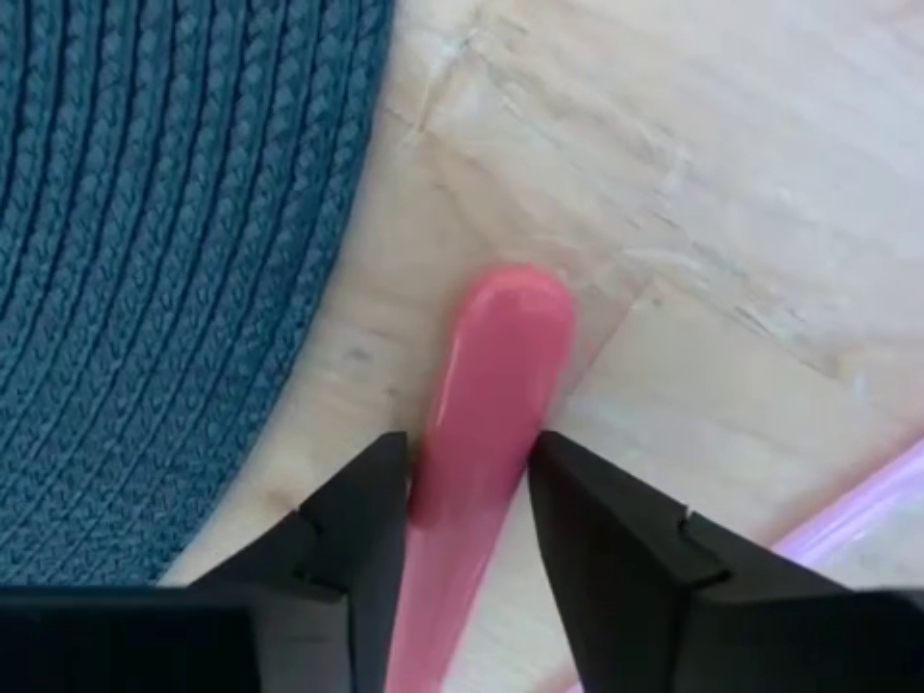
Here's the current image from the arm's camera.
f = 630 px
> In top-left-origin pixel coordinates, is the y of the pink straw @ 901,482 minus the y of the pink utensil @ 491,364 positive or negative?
Positive.
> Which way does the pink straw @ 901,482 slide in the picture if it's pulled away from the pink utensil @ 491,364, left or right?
Right.
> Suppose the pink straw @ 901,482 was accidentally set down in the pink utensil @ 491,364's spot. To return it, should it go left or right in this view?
Right.
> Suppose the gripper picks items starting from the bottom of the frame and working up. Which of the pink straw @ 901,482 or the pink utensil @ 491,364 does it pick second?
The pink utensil.
